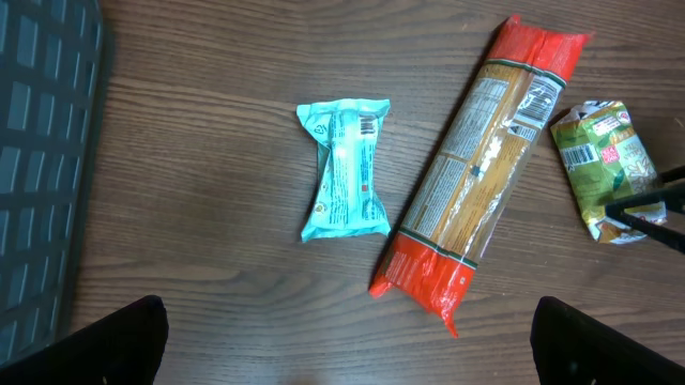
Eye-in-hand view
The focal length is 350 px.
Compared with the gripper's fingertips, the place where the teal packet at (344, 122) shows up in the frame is higher.
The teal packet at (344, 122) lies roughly 228 millimeters from the fingertips.
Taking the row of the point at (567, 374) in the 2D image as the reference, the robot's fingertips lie above it.
